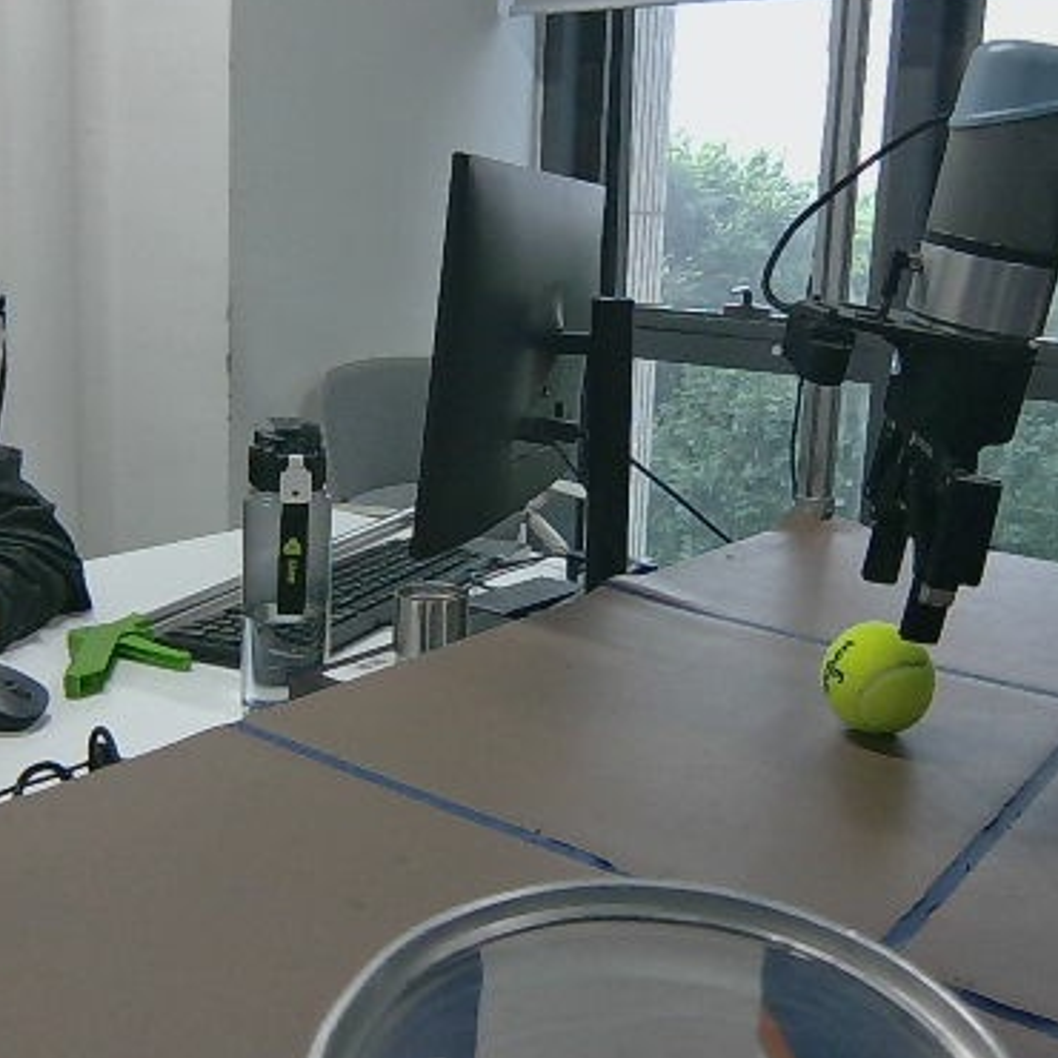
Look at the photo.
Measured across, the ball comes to 6 cm.
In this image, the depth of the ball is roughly 78 cm.
